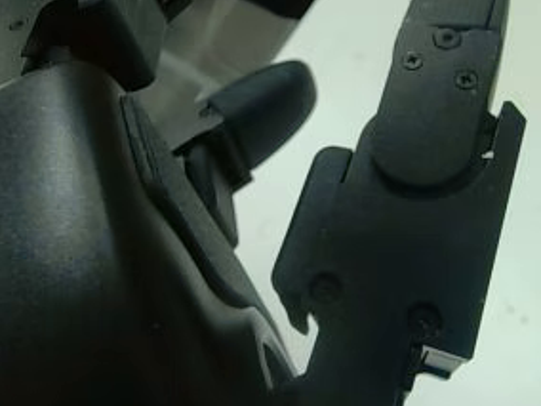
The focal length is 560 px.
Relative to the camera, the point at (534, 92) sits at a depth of 32.7 centimetres.
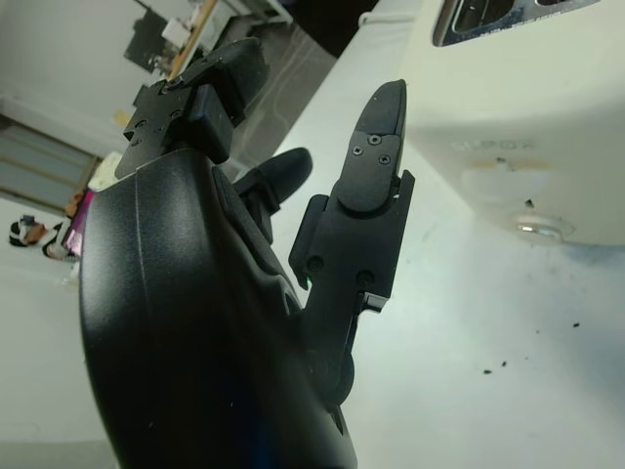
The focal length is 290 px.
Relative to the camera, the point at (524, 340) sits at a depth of 20.7 centimetres.
